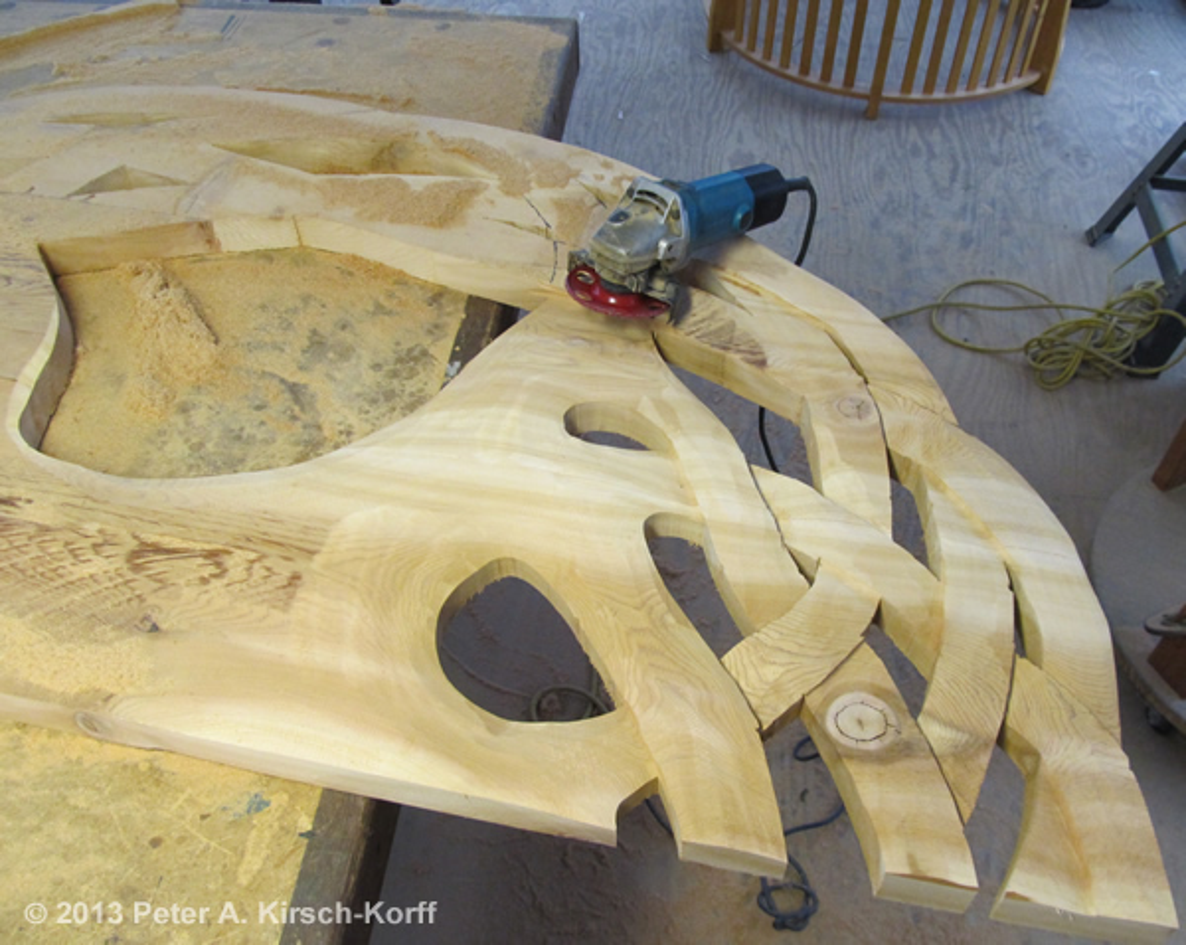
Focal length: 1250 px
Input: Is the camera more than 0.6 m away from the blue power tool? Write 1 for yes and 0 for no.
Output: 1
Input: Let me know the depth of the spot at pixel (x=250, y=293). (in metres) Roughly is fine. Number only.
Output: 1.4
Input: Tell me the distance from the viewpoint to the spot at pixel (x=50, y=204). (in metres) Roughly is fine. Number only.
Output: 1.4
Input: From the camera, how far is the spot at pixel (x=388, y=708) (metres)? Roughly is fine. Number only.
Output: 1.0
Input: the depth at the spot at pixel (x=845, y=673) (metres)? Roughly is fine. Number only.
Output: 1.0
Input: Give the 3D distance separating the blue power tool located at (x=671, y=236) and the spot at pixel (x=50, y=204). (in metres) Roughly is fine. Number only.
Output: 0.7
